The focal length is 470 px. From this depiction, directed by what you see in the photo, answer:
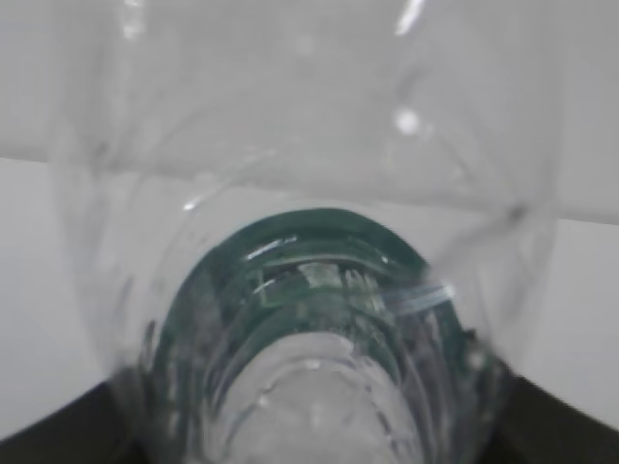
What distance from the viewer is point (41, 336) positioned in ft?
0.93

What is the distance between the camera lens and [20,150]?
44.9 centimetres

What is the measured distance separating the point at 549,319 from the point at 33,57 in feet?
1.46

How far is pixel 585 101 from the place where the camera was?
0.40m

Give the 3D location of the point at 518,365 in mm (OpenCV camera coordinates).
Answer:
(126, 92, 292)

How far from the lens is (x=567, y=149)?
424mm

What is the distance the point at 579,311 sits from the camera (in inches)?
13.02

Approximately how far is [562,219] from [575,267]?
66mm

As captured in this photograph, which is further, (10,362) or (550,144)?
(550,144)

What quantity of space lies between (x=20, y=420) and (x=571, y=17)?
1.445 ft

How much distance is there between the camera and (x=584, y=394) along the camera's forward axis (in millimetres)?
277

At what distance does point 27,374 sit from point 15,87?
0.27m

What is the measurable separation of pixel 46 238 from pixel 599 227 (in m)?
0.45

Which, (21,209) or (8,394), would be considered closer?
(8,394)

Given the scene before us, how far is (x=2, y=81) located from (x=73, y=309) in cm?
23.4

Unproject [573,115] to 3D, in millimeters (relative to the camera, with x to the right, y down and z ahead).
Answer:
(221, -84, 405)

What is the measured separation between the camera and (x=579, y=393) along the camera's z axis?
27.6cm

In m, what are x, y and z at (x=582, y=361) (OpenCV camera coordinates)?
(0.167, 0.090, 0.296)

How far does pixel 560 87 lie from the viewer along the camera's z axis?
0.39 meters

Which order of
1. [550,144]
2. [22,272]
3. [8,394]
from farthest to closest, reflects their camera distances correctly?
1. [550,144]
2. [22,272]
3. [8,394]

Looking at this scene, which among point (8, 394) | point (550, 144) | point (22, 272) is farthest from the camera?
point (550, 144)

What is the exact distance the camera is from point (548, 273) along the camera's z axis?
0.36 metres

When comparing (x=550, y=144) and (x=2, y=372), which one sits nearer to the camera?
(x=2, y=372)
